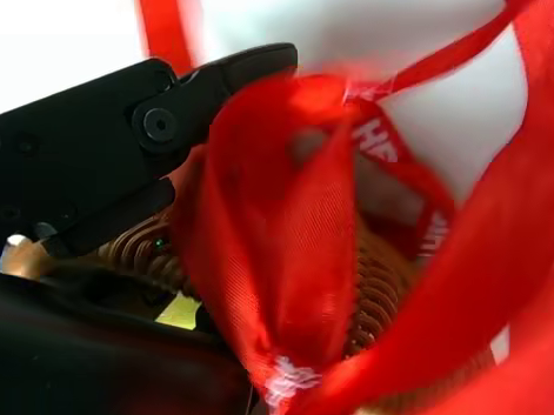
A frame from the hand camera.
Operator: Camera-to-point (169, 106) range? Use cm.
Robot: 9.4
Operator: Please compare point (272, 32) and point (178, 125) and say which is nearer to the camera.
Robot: point (178, 125)
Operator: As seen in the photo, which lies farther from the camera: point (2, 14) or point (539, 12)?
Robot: point (2, 14)
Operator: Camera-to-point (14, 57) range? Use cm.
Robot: 22.2
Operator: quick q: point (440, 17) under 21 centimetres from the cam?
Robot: Yes.
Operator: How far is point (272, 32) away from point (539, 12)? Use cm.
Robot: 7.1
